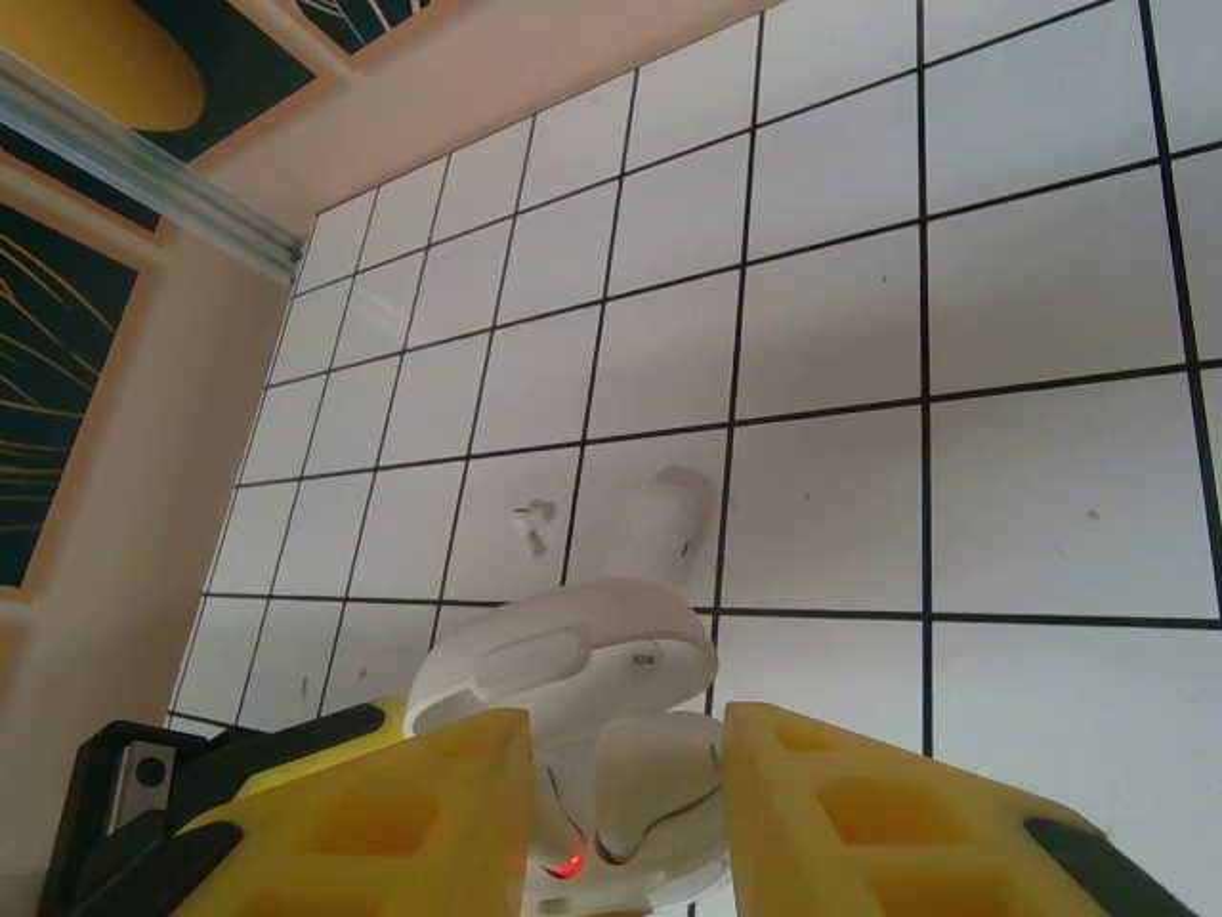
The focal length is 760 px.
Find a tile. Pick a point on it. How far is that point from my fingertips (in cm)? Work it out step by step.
Where the fingertips would meet: at (627, 744), depth ≈ 9.3 cm
Tile: at (1066, 488), depth ≈ 30.3 cm
Forward = object depth - fingertip depth = 30.3 - 9.3 = 21.0 cm
Right of the fingertips ≈ 18.3 cm
Down from the fingertips ≈ -2.6 cm
Total distance = √(forward² + right² + down²) = √(21.0² + 18.3² + (-2.6)²) = 28.0 cm
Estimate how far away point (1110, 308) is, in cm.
31.5
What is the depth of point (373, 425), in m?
0.598
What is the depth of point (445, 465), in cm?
53.1
